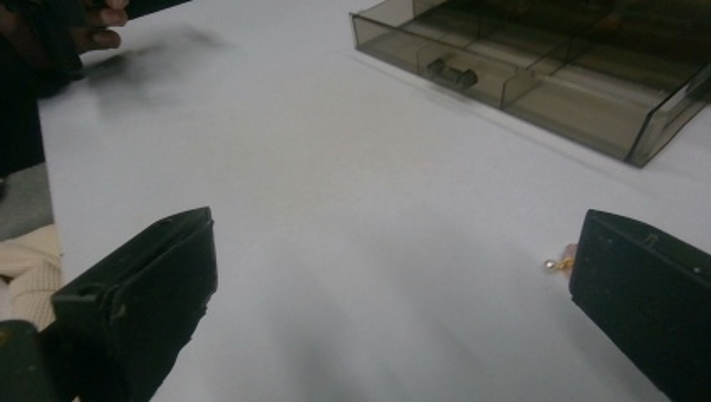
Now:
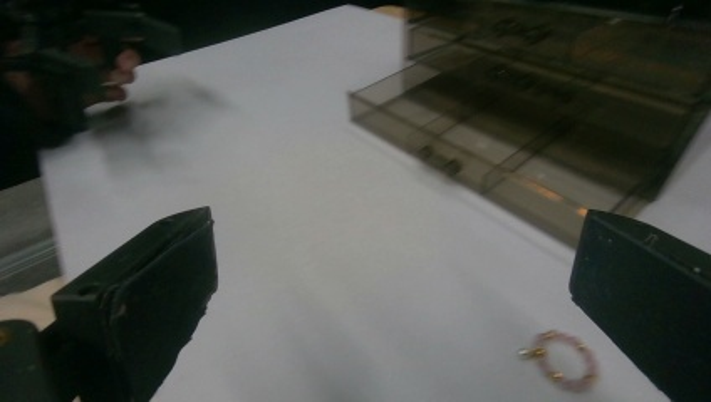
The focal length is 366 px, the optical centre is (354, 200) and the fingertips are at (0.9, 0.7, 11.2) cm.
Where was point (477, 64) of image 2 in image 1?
out of view
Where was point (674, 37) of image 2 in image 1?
out of view
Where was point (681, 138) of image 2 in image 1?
out of view
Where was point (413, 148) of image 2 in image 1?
[422, 67]
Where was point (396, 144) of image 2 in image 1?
[404, 68]
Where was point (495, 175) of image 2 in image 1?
[522, 79]
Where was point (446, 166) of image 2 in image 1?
[461, 79]
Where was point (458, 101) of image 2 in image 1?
[484, 12]
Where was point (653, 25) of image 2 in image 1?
out of view
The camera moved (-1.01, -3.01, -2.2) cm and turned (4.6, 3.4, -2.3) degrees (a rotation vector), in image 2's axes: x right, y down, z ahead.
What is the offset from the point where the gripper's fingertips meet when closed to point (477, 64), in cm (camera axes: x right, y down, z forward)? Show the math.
In image 1: out of view, so can't triangulate
Estimated depth: about 29.2 cm
Right of the camera: about 9.8 cm
Down from the camera: about -11.0 cm
From the fingertips = (right, down, depth) - fingertips = (9.8, -11.0, 29.2) - (0.9, 0.7, 11.2) = (8.9, -11.7, 18.0) cm
Is that point where the fingertips would close? no
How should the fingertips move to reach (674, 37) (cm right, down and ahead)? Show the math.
In image 1: out of view, so can't triangulate
Estimated depth: about 19.0 cm
Right of the camera: about 16.8 cm
Down from the camera: about -8.5 cm
From the fingertips = (right, down, depth) - fingertips = (16.8, -8.5, 19.0) - (0.9, 0.7, 11.2) = (15.9, -9.2, 7.8) cm
Is that point where the fingertips would close? no
